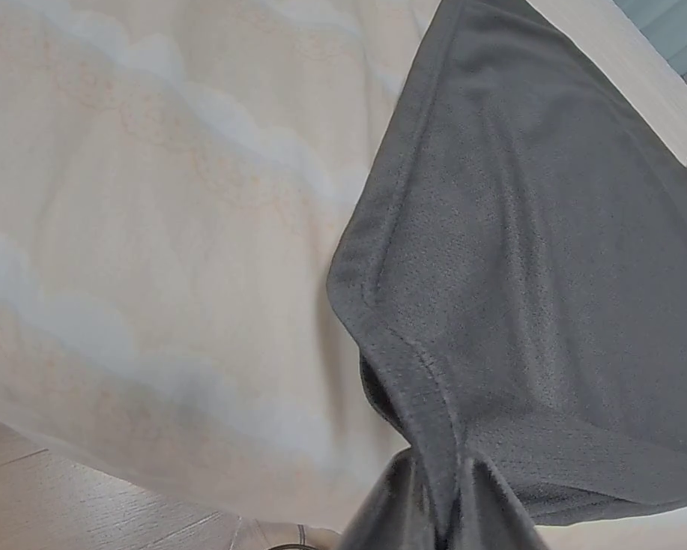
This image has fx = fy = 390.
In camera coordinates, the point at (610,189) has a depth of 22cm.
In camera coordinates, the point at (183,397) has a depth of 10cm.
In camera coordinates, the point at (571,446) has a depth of 13cm.
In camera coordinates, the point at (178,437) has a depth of 10cm.
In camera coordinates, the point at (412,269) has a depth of 13cm.
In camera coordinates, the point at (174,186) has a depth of 11cm.
